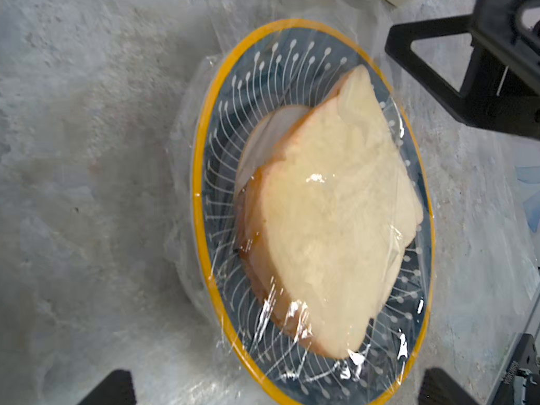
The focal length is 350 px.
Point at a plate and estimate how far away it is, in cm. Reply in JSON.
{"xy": [285, 67], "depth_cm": 19.2}
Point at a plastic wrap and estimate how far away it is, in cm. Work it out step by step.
Position in the image: (302, 235)
Opposite edges: (226, 52), (384, 401)
Size in the image = √((384 - 226)² + (401 - 52)²) = 383 px
Actual size ≈ 18.3 cm
Depth = focal length × actual size / size in the image = 350 × 18.3 / 383 = 16.7 cm
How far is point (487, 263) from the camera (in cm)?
43.3
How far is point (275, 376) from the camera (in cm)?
14.4
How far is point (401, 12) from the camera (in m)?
0.376
